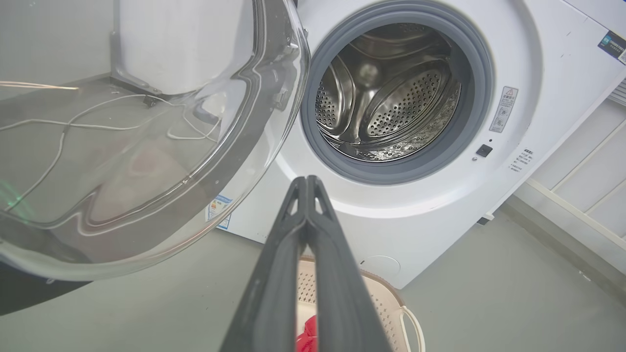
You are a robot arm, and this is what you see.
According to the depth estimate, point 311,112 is 47cm from the camera.
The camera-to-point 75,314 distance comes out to 42cm.
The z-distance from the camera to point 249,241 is 69cm.
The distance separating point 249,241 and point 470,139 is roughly 60cm.
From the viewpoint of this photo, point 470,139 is 46cm away.
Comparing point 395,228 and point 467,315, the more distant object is point 467,315.
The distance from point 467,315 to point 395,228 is 49cm.
